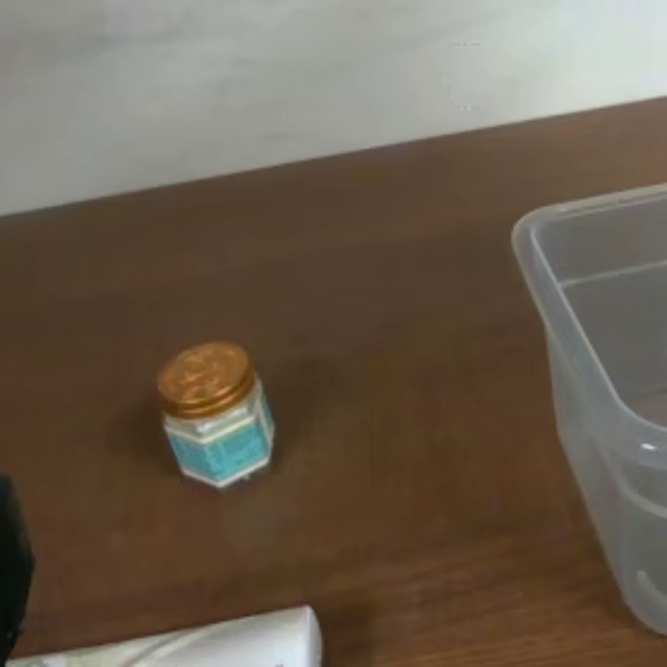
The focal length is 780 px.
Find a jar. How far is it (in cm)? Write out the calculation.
Position in the image: (219, 425)
Edges: (194, 349), (238, 481)
Size in pixels = √((238 - 194)² + (481 - 349)²) = 139 px
Real size ≈ 5.9 cm
Depth = focal length × real size / size in pixels = 780 × 5.9 / 139 = 33.1 cm
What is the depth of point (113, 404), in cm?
39.2
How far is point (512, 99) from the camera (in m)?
0.62
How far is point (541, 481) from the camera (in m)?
0.31
